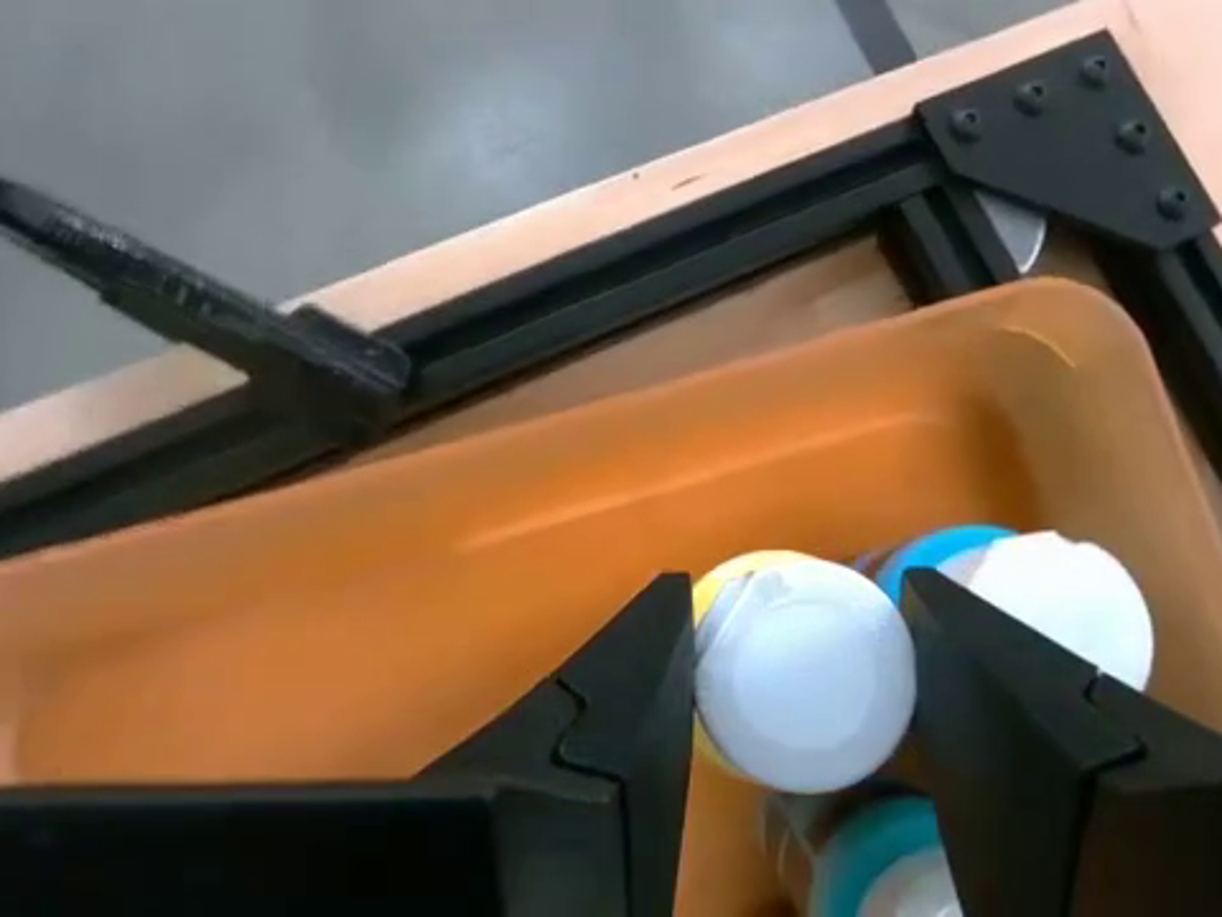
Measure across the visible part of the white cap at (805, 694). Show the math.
Real size ≈ 2.7 cm
Edges: (805, 559), (805, 790)
Size in pixels = 790 - 559 = 231 px
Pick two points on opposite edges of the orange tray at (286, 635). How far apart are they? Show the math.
Real size ≈ 20.7 cm
Edges: (12, 562), (1210, 517)
Size in pixels = √((1210 - 12)² + (562 - 517)²) = 1199 px
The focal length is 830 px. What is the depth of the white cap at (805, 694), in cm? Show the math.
Depth = focal length × real size / size in pixels = 830 × 2.7 / 231 = 9.7 cm
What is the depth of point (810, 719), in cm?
9.5
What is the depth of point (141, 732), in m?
0.180
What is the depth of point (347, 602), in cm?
19.0
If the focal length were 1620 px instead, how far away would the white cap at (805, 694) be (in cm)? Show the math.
Depth = focal length × real size / size in pixels = 1620 × 2.7 / 231 = 18.9 cm
